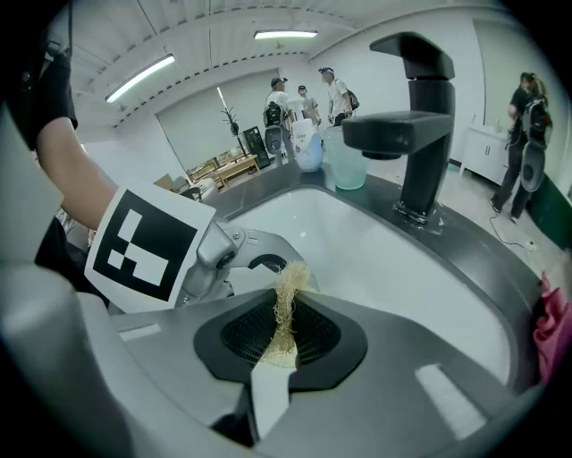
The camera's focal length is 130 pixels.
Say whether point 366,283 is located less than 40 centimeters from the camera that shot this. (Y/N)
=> Y
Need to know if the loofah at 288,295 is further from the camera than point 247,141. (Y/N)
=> N
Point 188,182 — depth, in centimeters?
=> 302.4 centimeters
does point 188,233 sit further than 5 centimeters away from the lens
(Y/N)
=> Y
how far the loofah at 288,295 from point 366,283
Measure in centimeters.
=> 17.4 centimeters
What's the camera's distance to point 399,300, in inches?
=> 5.5 inches
